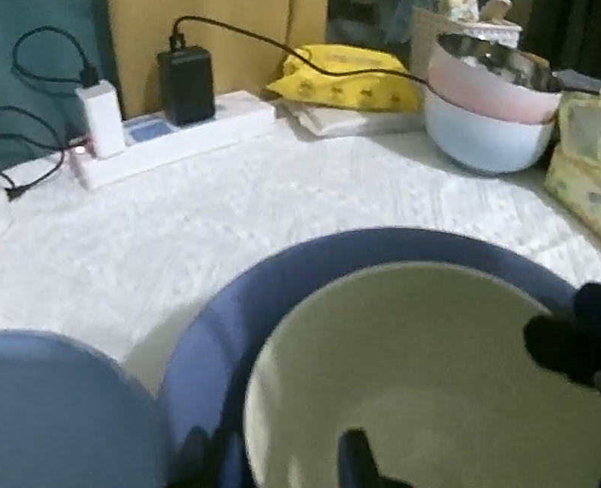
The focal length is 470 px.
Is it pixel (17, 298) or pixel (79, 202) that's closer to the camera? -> pixel (17, 298)
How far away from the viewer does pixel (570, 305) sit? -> 6.2 inches
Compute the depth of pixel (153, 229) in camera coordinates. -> 12.5 inches
